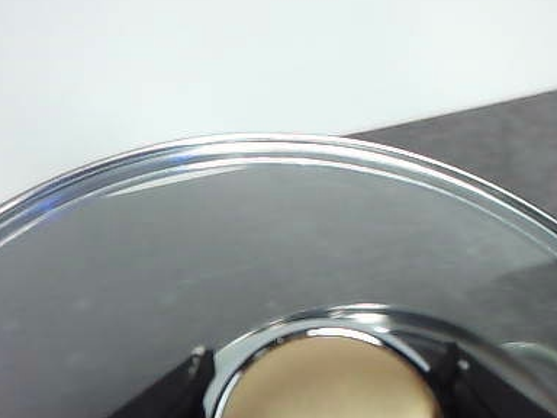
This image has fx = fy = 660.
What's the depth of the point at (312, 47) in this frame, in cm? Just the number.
82
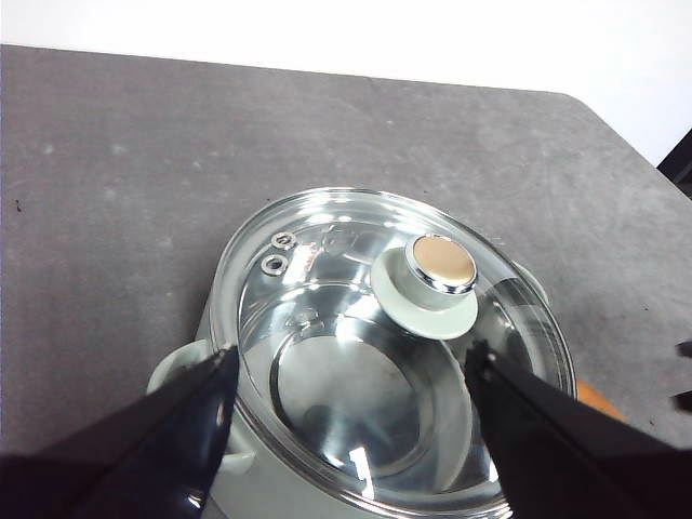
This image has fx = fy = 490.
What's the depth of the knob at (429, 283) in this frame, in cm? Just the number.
27
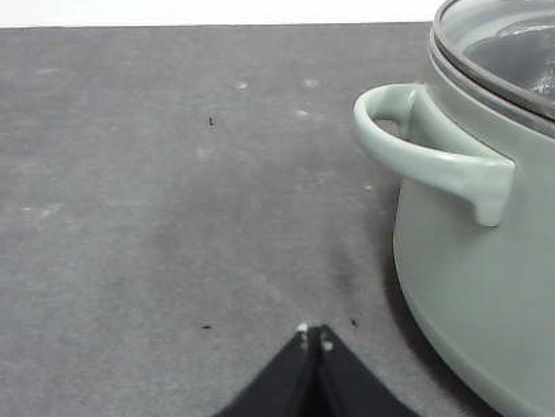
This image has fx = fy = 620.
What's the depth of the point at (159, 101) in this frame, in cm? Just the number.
55
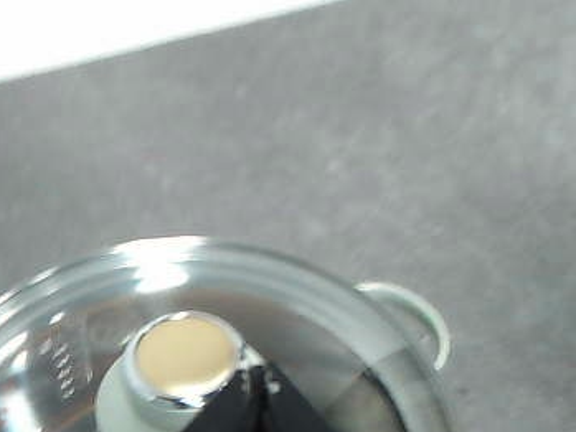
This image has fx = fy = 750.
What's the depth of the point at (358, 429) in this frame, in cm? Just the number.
36
